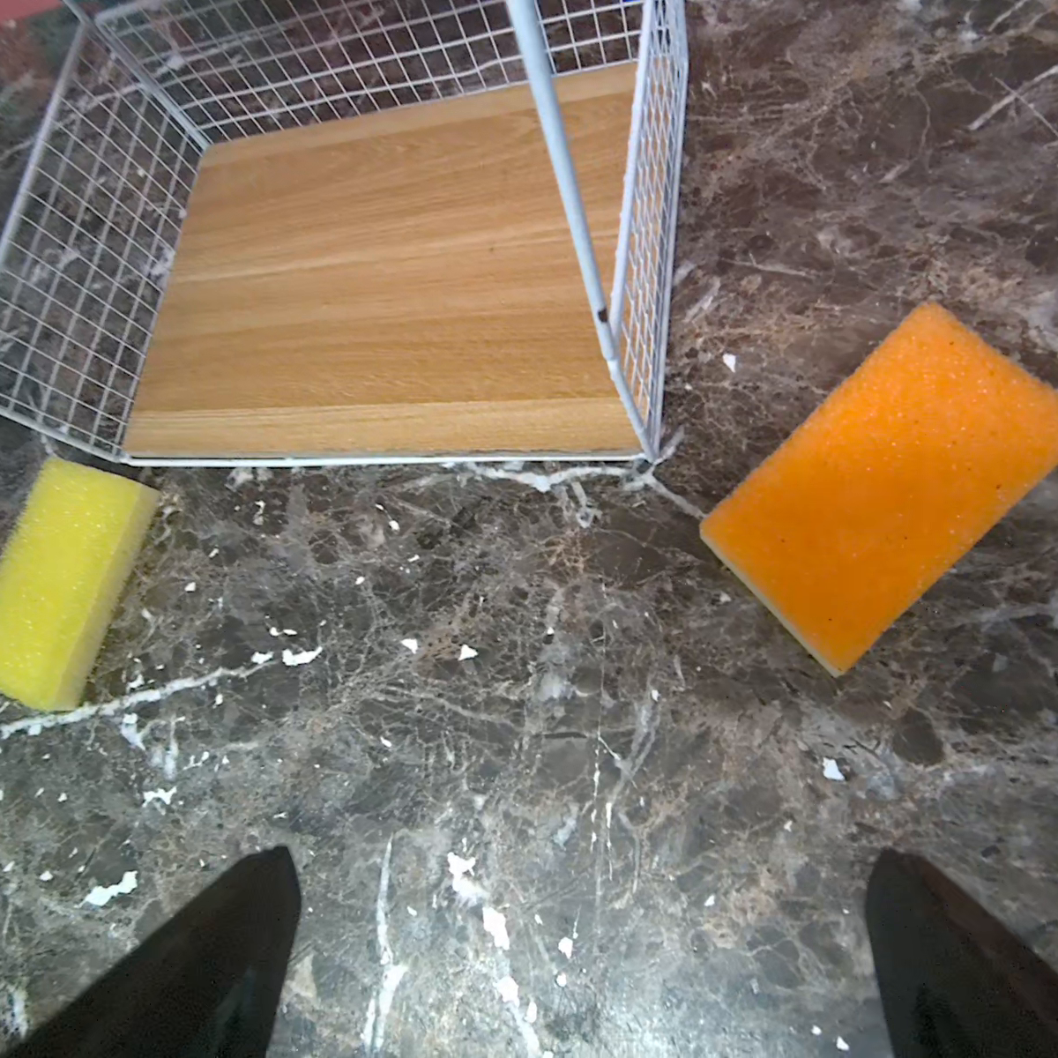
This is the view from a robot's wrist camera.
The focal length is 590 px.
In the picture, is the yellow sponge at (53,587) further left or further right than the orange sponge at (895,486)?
left
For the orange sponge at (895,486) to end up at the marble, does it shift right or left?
left
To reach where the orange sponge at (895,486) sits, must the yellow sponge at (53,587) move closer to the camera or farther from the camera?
closer
